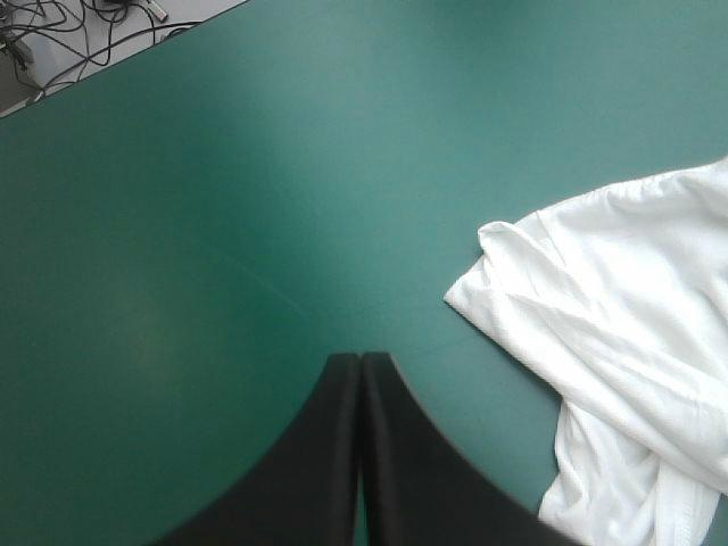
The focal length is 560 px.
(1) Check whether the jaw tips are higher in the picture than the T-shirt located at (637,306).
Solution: no
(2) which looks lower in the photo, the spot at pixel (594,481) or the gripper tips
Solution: the spot at pixel (594,481)
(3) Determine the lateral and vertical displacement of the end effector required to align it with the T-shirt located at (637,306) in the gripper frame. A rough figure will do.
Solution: 17 cm to the right / 9 cm down
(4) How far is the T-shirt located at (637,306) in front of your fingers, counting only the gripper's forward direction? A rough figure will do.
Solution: 21 cm
